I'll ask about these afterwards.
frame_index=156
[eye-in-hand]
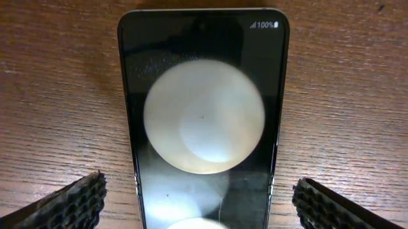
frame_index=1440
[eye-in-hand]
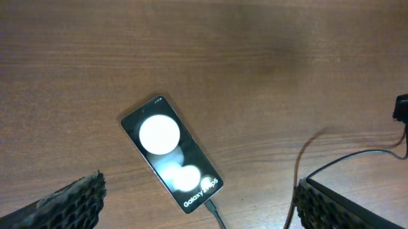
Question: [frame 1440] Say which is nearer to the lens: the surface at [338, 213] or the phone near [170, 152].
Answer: the surface at [338, 213]

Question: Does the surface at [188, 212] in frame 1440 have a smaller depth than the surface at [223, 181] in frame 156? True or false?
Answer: false

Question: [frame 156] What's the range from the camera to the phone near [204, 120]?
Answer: approx. 9.5 cm

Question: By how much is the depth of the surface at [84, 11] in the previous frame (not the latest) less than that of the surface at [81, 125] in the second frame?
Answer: 18.8 cm

